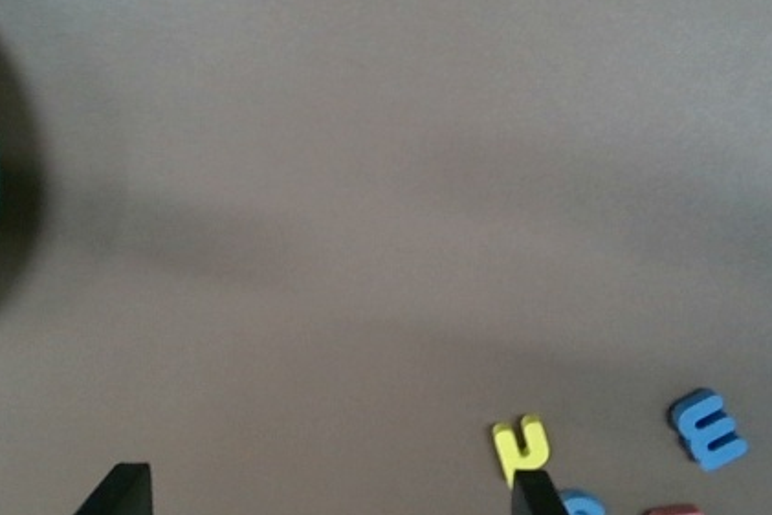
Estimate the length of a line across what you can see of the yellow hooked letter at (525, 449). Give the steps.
Real size ≈ 2.5 cm
Endpoints: (498, 457), (547, 443)
Apparent size = √((547 − 498)² + (457 − 443)²) = 51 px
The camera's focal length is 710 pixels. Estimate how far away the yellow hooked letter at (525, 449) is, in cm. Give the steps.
Depth = focal length × real size ÷ apparent size = 710 × 2.5 ÷ 51 = 34.8 cm
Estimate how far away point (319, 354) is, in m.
0.338
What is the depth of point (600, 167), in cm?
31.3
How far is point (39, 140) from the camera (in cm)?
31.4
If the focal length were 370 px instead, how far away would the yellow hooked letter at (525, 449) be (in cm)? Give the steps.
Depth = focal length × real size ÷ apparent size = 370 × 2.5 ÷ 51 = 18.1 cm
